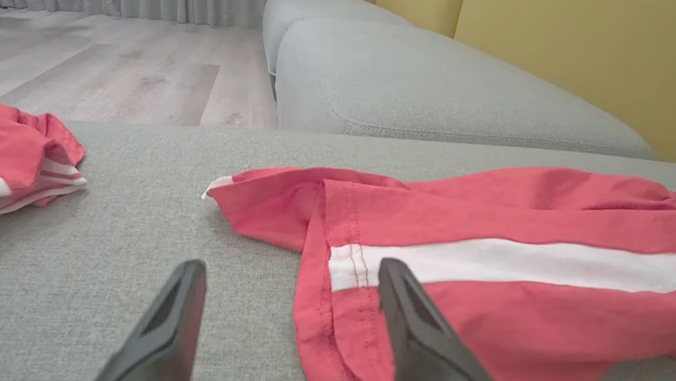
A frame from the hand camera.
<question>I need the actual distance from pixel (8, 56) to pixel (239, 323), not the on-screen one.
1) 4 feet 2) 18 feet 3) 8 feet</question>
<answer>3</answer>
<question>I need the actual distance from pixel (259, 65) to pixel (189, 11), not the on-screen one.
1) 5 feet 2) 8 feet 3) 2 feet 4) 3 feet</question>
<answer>1</answer>
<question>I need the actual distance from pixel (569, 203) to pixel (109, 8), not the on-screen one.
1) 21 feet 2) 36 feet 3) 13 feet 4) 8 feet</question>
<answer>3</answer>
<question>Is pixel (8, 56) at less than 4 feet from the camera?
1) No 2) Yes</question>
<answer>1</answer>
